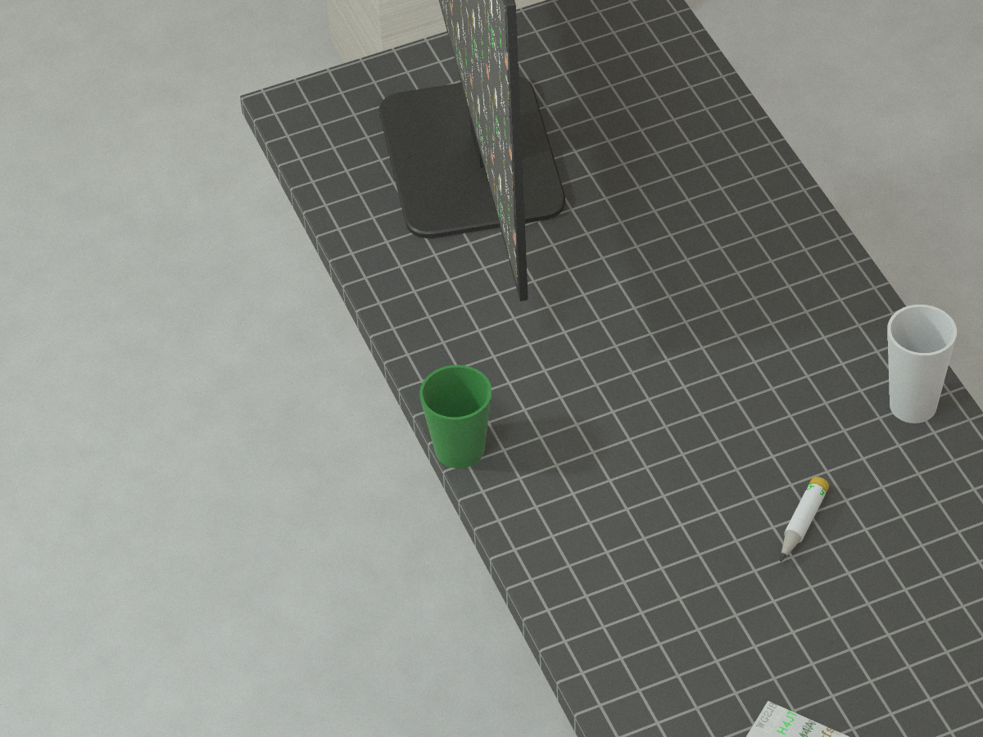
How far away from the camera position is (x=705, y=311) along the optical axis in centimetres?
280.0

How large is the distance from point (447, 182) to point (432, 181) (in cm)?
1.6

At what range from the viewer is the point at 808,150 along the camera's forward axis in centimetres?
388.1

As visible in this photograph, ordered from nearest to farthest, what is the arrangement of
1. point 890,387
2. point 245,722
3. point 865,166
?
point 890,387 → point 245,722 → point 865,166

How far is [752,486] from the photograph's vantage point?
2649 millimetres

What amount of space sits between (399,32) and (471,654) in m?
0.92

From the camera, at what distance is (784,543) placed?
101.82 inches

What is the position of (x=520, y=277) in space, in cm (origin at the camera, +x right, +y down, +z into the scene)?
(2.8, -8.8, 266.0)

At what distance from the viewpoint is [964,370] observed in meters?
3.60

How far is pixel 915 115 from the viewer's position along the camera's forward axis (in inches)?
154.27

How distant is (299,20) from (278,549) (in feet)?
3.24

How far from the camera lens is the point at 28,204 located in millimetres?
3869

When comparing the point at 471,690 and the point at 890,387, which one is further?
the point at 471,690

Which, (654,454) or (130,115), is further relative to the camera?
(130,115)

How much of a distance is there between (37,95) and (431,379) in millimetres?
1551

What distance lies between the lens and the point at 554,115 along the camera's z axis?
299.8cm

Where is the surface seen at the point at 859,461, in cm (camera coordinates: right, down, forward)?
(35.4, 8.9, 266.4)
